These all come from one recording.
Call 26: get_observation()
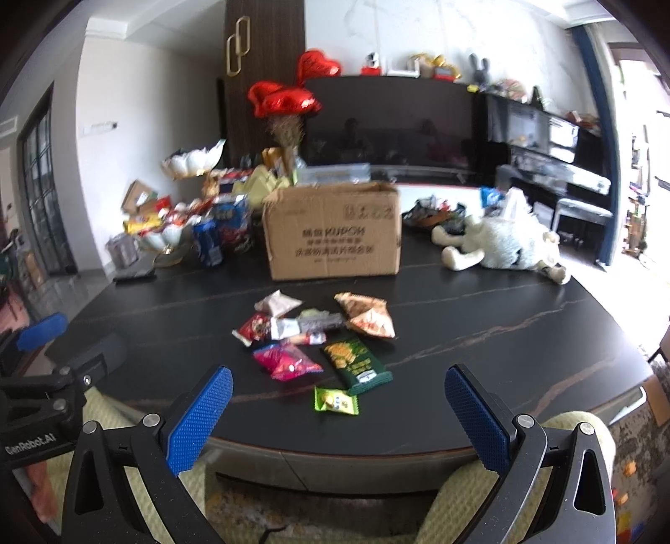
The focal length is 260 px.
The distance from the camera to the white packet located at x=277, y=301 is 378mm.
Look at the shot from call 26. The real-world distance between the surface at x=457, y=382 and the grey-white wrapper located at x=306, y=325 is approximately 255mm.
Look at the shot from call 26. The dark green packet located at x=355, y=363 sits 290mm from the camera.
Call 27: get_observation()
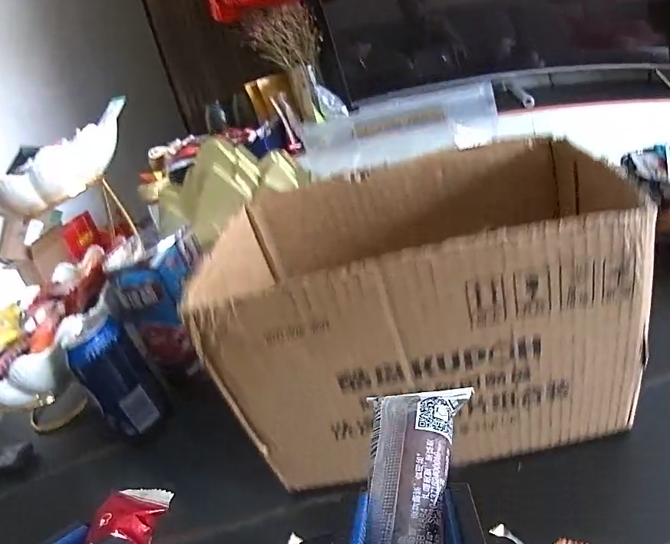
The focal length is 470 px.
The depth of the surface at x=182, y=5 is 1584mm.
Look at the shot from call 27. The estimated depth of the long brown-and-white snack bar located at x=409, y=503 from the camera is 105mm.
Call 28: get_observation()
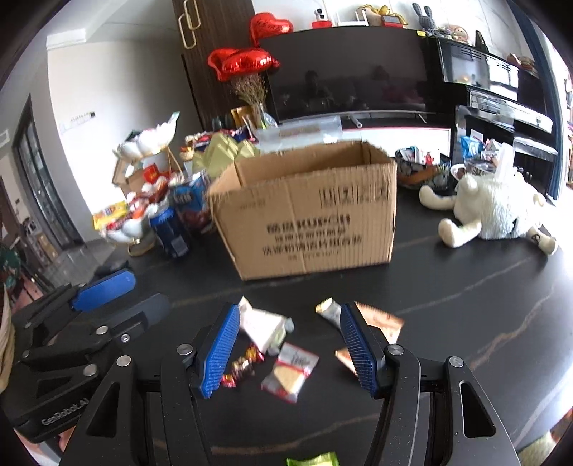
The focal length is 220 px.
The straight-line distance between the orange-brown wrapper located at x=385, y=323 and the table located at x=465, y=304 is 131mm.
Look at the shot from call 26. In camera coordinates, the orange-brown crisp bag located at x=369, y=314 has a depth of 325mm.
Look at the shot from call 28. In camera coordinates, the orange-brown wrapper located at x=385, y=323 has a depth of 217mm.
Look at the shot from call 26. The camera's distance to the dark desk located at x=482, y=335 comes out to 326mm.
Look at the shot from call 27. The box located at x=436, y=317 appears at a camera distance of 217mm.
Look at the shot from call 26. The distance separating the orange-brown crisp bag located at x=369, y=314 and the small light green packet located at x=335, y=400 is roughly 120mm.
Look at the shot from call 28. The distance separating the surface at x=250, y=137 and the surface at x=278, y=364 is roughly 1525mm.
